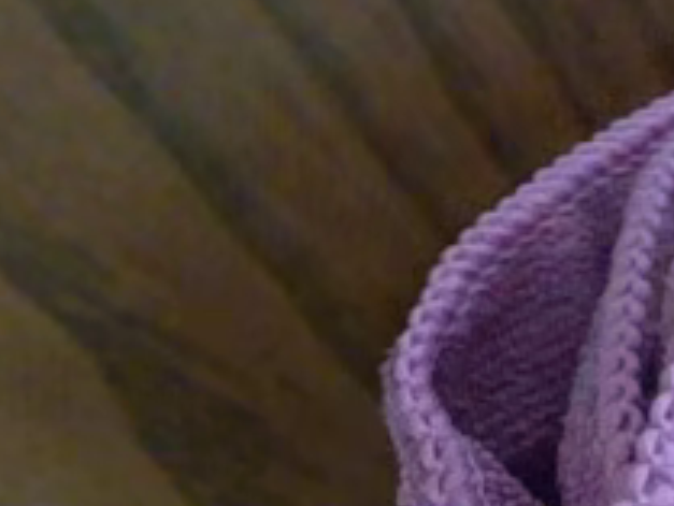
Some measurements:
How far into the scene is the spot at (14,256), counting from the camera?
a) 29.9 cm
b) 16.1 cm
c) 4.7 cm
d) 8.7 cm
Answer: d)
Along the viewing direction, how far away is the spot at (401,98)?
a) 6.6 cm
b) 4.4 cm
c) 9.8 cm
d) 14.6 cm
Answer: c)
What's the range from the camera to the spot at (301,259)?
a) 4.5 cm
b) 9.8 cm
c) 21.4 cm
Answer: b)
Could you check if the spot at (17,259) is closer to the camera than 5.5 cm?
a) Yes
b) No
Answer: b)
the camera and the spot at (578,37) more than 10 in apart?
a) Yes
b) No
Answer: b)
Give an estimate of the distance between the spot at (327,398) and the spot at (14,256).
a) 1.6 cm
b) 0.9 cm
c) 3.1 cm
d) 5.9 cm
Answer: c)
